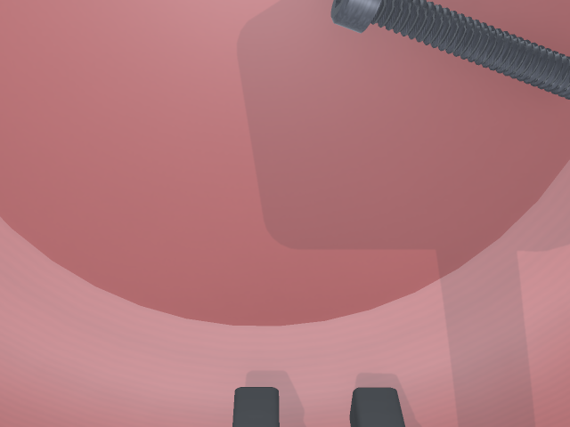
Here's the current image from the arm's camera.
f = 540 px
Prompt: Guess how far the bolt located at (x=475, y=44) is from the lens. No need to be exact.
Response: It's 3 inches away.

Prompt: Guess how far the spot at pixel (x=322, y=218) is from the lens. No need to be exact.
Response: It's 4 inches away.

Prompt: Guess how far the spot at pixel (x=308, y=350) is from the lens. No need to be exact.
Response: It's 5 inches away.

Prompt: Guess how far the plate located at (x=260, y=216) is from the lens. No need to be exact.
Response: It's 4 inches away.

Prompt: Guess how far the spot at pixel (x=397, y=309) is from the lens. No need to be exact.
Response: It's 5 inches away.

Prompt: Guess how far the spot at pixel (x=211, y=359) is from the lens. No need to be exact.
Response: It's 5 inches away.

